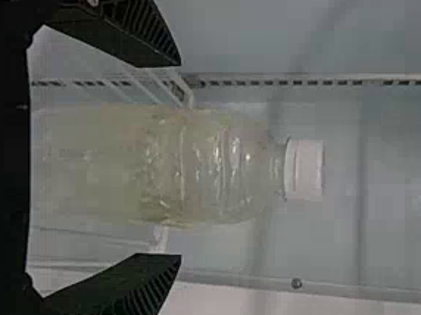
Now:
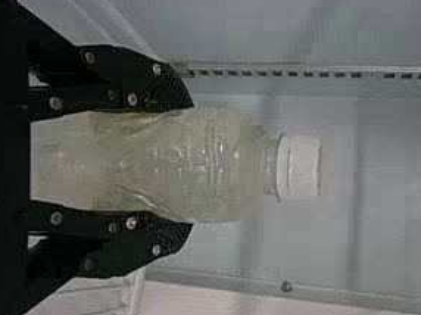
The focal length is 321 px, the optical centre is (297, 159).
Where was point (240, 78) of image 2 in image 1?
[248, 88]
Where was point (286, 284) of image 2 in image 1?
[296, 281]
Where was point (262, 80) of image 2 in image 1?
[269, 89]
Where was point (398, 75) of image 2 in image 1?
[396, 82]
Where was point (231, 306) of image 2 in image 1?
[246, 302]
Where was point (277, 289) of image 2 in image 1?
[288, 285]
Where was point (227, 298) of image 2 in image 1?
[242, 294]
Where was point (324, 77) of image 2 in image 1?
[327, 85]
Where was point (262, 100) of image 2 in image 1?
[269, 108]
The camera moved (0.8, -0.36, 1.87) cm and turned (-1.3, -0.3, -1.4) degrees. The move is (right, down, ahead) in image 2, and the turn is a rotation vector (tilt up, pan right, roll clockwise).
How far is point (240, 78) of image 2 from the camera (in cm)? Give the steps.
Same point in image 1: (248, 88)
Lens distortion: small
Without the rotation = (248, 88) rotated by (1.3, 0.3, 1.4) degrees = (251, 79)
Disparity in x = 251 − 240 = 11 px
Pixels from centre = 251 − 297 = -46 px
Depth = (focal length × move right − pixels from centre × move ahead) ÷ disparity = (321 × 0.8 − (-46) × 1.87) ÷ 11 = (256.8 − (-86.02)) ÷ 11 = 342.82 ÷ 11 = 31.2 cm
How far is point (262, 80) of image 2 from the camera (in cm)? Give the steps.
Same point in image 1: (269, 89)
Lens distortion: small
Without the rotation = (269, 89) rotated by (1.3, 0.3, 1.4) degrees = (272, 81)
Disparity in x = 272 − 262 = 10 px
Pixels from centre = 272 − 297 = -25 px
Depth = (focal length × move right − pixels from centre × move ahead) ÷ disparity = (321 × 0.8 − (-25) × 1.87) ÷ 10 = (256.8 − (-46.75)) ÷ 10 = 303.55 ÷ 10 = 30.4 cm
